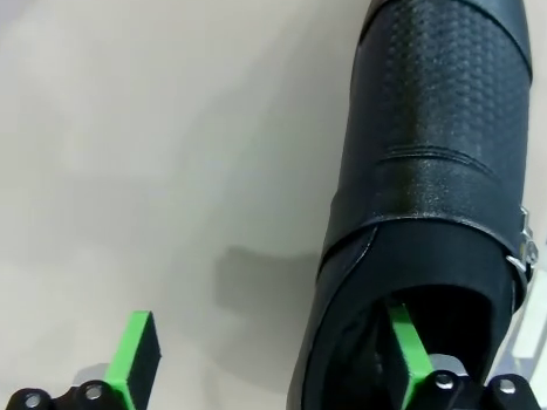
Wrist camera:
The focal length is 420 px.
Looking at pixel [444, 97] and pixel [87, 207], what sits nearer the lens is pixel [444, 97].
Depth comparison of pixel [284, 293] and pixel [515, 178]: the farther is pixel [284, 293].
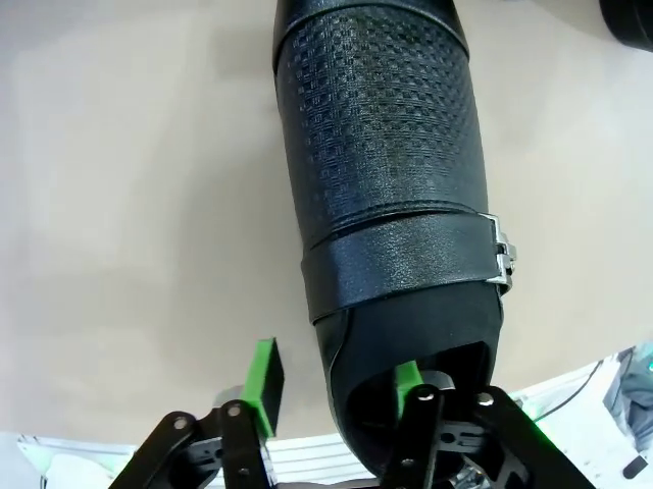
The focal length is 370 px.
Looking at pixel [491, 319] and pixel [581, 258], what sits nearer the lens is pixel [491, 319].
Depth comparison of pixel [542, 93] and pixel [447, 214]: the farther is pixel [542, 93].
